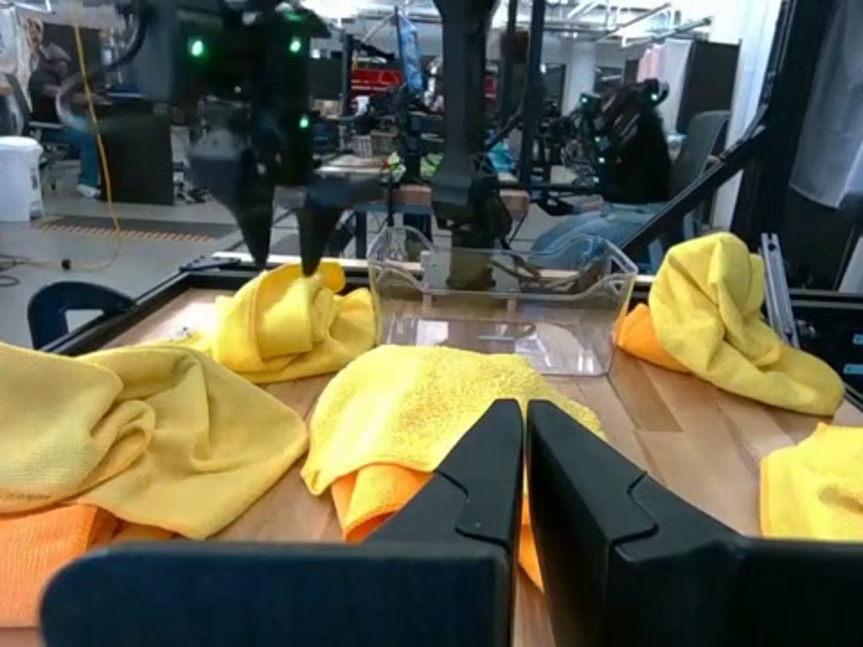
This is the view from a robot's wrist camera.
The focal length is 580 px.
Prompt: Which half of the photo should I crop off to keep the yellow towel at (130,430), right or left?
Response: right

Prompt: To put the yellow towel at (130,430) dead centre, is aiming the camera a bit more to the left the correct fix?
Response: yes

